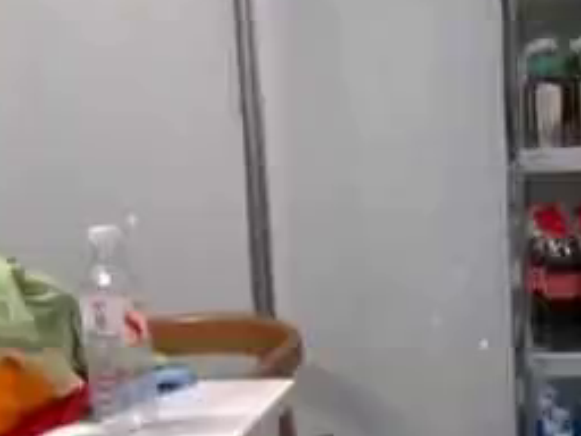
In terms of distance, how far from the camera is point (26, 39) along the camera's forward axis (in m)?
2.151

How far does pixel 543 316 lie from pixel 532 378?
18.6 centimetres

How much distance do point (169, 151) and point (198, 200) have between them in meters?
0.149

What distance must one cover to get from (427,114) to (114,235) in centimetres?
116.4

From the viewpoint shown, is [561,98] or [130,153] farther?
[130,153]

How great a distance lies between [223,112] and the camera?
78.87 inches

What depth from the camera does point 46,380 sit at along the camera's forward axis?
35.37 inches

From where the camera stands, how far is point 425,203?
6.080 feet

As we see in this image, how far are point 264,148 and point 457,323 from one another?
66.1 centimetres

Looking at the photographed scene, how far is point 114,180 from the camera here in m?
2.097

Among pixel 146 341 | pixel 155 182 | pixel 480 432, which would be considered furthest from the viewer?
pixel 155 182

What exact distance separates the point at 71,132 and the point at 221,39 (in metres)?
0.471

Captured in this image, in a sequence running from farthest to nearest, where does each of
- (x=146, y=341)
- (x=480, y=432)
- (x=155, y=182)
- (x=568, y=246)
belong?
(x=155, y=182) → (x=480, y=432) → (x=568, y=246) → (x=146, y=341)

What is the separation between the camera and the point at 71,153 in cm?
212.8

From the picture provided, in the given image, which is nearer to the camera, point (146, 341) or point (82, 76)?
point (146, 341)

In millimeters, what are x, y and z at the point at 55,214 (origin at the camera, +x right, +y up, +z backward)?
(-602, 3, -2149)

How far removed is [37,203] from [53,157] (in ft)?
0.424

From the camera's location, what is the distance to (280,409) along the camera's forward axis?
936 mm

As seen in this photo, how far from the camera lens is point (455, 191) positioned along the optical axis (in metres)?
1.828

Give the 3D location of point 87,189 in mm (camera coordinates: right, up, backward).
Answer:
(-514, 69, -2120)

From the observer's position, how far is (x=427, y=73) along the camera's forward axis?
1846 millimetres

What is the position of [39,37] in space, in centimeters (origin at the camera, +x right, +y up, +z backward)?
(-62.8, 46.2, -214.0)

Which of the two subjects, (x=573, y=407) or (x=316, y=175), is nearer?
(x=573, y=407)
